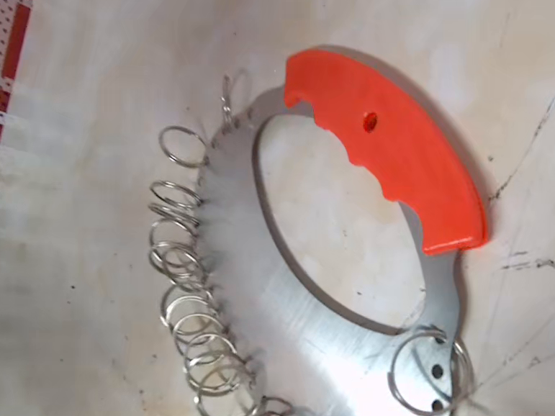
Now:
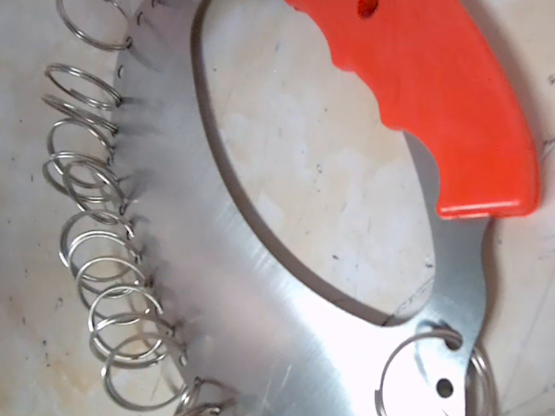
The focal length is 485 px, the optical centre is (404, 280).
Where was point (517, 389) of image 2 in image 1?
[486, 366]
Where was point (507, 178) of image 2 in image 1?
[464, 223]
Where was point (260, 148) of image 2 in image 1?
[303, 224]
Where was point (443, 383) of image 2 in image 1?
[436, 368]
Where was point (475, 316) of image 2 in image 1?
[453, 318]
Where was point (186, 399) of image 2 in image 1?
[256, 411]
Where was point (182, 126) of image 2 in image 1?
[246, 215]
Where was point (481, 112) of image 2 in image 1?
[445, 184]
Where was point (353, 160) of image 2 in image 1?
[367, 224]
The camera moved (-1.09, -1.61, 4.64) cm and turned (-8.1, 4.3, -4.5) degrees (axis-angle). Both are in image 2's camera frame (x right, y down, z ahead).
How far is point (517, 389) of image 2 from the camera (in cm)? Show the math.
In image 1: (486, 366)
Lens distortion: small, but non-square pixels can throw off triangulation
Estimated depth: about 9.8 cm
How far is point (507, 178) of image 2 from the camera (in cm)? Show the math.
In image 1: (464, 223)
Lens distortion: small, but non-square pixels can throw off triangulation
Estimated depth: about 9.4 cm
